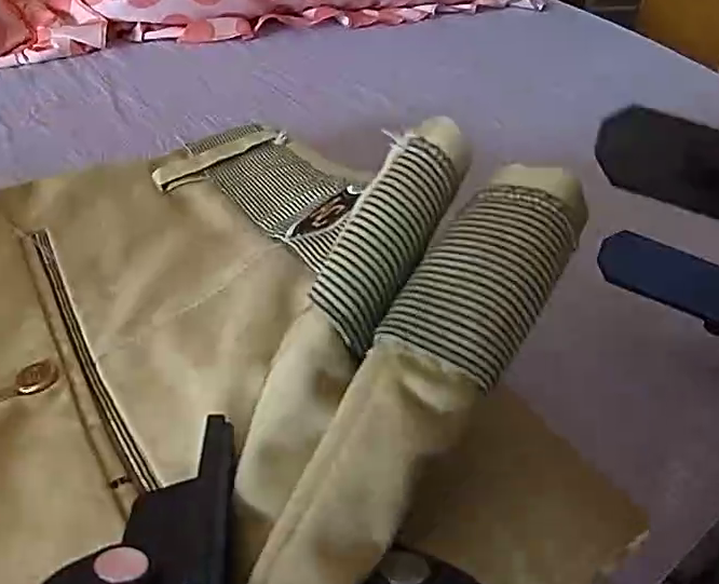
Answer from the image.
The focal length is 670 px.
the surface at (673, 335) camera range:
0.231 m
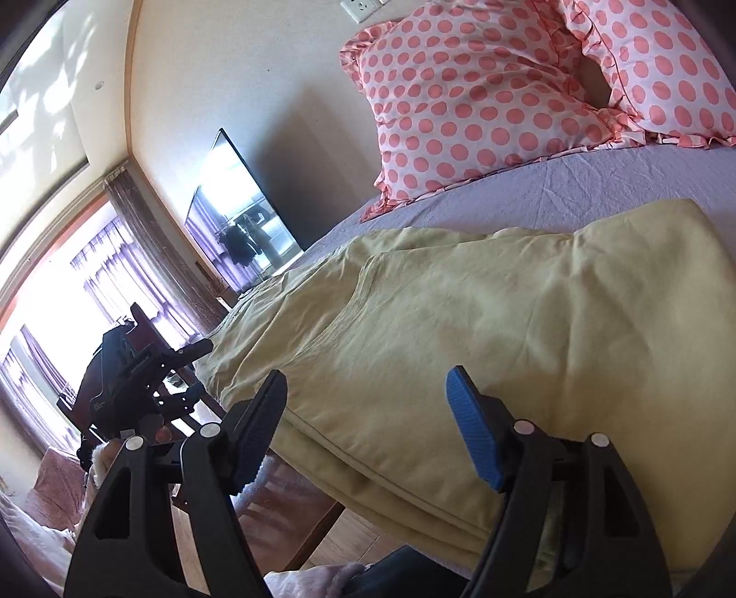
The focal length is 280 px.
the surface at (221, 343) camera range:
0.362 m
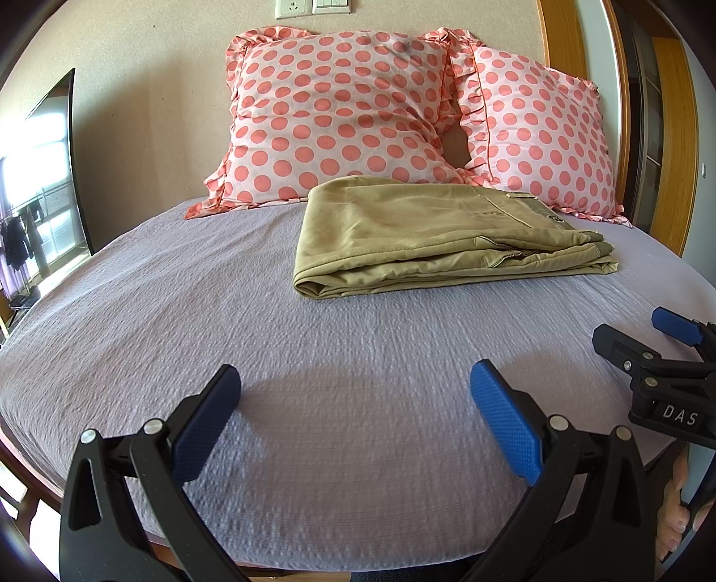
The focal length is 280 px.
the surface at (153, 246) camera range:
0.273 m
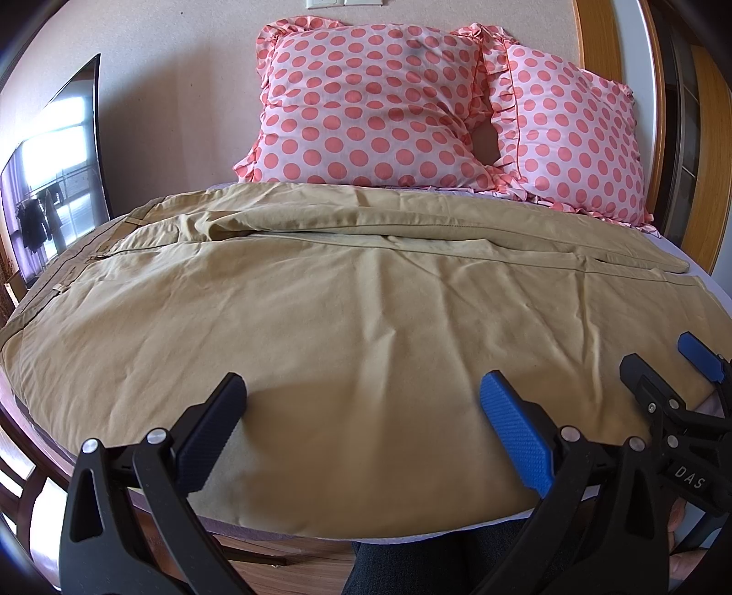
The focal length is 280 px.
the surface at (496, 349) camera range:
0.131 m
